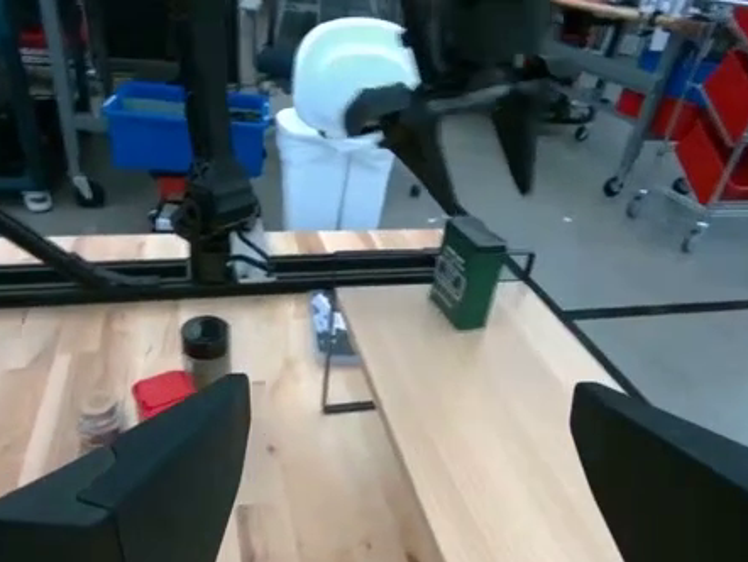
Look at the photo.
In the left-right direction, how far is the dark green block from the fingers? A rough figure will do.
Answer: right 8cm
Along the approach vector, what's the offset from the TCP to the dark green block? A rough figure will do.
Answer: 33cm
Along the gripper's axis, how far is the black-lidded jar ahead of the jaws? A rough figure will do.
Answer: 36cm
